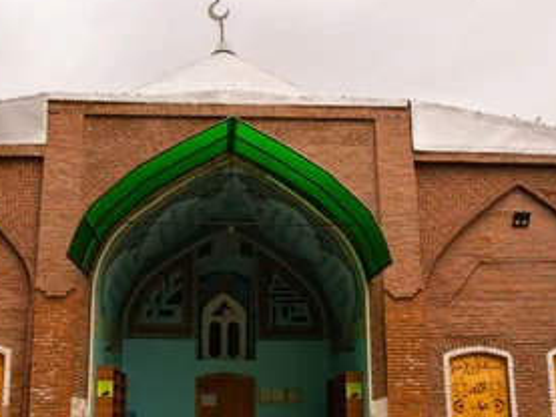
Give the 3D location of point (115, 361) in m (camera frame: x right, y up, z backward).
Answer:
(-3.16, -2.99, -15.96)

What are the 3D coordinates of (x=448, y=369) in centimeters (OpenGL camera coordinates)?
(254, -241, -1241)

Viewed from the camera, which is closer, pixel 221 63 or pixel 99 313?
pixel 99 313

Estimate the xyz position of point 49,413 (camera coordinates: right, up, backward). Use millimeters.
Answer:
(-3176, -2854, -11355)

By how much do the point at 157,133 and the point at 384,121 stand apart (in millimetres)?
3571

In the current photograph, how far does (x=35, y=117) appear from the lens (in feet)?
41.4

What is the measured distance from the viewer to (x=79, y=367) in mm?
12161

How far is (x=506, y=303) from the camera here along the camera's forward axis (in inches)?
503

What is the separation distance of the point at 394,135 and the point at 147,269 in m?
6.49

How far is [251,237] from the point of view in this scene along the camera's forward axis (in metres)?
17.6

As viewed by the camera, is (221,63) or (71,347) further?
(221,63)

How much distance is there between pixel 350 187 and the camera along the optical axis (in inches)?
504

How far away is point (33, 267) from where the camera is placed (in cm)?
1196

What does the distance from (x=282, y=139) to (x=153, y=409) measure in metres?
7.32

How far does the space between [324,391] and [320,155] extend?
6.78 meters

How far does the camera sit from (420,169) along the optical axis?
13122 mm

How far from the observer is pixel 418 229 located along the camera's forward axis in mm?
12694

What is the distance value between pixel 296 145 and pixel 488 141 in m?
3.11

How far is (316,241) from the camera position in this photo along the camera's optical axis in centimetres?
1484

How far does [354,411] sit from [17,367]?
525 cm

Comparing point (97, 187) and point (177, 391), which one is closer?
point (97, 187)
